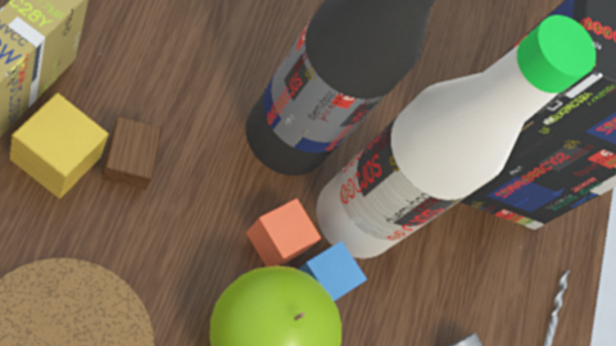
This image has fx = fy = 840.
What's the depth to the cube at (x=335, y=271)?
52 cm.
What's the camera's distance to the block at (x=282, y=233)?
51 cm.
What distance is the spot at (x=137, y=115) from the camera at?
54 cm.
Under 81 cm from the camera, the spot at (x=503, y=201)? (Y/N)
Y.
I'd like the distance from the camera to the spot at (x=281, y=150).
53 cm.
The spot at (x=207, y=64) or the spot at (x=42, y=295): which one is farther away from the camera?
The spot at (x=207, y=64).
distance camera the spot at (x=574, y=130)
49 cm.
